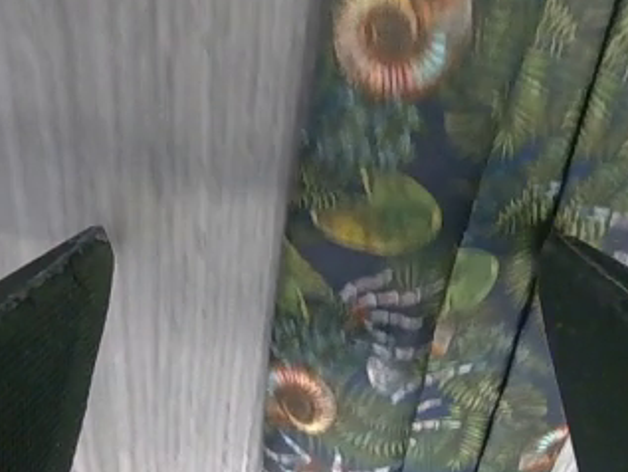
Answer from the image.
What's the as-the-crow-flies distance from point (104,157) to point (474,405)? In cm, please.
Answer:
10.1 cm
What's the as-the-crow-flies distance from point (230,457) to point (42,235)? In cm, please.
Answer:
7.8 cm
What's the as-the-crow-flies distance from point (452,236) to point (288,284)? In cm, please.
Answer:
3.5 cm
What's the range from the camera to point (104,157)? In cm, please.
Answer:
Point (104,157) sits about 14.4 cm away.
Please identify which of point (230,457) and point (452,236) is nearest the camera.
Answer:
Point (452,236) is closer to the camera.
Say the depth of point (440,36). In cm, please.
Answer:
Around 12.5 cm.
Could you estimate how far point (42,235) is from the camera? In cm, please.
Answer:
15.6 cm from the camera.
